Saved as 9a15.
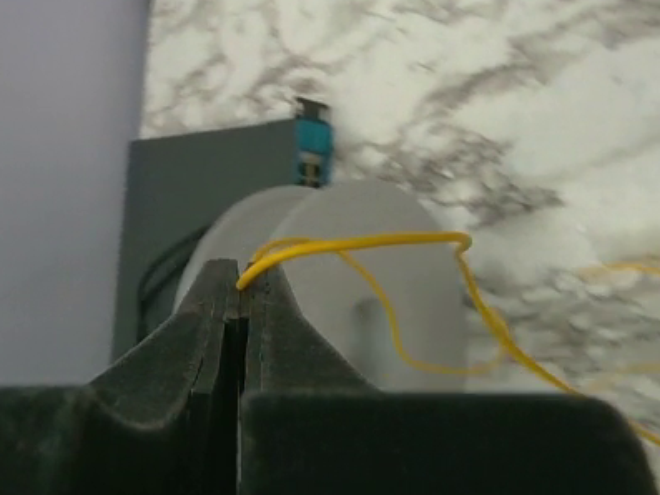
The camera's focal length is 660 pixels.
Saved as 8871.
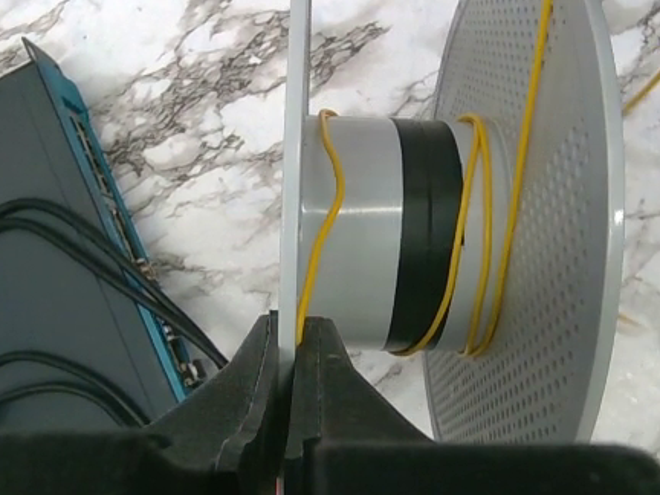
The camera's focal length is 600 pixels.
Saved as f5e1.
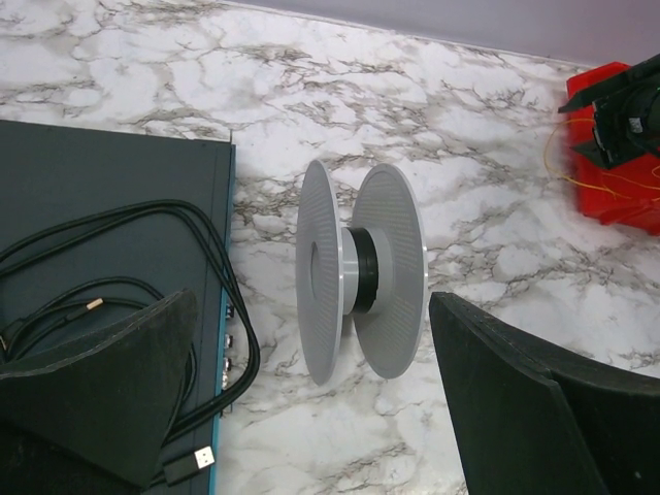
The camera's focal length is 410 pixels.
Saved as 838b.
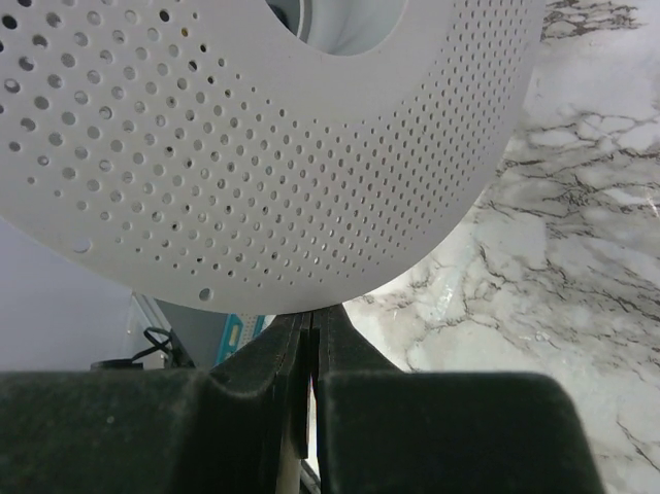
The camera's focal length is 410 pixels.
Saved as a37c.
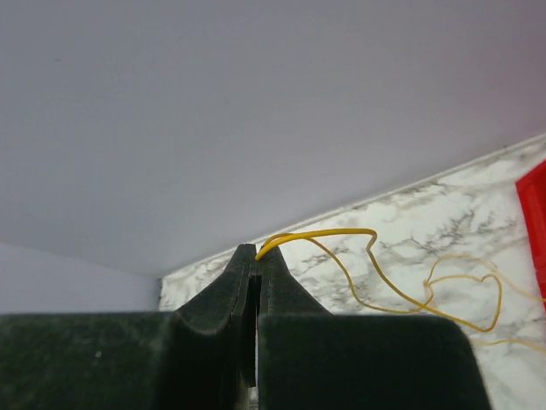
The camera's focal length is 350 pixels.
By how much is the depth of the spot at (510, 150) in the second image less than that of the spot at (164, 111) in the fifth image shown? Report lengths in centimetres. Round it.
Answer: 27
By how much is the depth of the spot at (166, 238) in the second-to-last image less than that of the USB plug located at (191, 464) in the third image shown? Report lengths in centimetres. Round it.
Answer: 25
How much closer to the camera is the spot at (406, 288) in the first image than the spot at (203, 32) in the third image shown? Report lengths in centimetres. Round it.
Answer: 12
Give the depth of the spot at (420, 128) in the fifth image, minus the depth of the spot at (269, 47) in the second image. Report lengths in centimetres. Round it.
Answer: 7
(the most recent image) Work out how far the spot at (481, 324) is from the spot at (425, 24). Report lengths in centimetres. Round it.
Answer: 38
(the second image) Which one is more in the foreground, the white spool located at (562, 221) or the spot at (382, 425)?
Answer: spot at (382, 425)
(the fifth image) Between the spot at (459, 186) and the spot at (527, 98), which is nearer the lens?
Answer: spot at (527, 98)
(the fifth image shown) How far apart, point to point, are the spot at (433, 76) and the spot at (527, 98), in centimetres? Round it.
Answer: 14
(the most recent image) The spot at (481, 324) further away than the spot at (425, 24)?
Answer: yes
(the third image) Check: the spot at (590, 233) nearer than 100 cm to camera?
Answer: yes
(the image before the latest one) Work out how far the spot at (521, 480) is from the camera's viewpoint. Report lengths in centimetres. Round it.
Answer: 3
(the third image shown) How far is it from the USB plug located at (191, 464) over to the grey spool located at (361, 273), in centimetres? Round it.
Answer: 22
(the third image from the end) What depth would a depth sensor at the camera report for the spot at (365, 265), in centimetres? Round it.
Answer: 34
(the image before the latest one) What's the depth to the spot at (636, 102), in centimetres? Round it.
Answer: 19
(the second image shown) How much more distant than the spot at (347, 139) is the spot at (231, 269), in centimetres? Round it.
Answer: 21
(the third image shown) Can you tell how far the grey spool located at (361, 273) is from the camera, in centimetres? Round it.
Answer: 34
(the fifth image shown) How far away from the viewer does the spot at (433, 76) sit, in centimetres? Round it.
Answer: 41
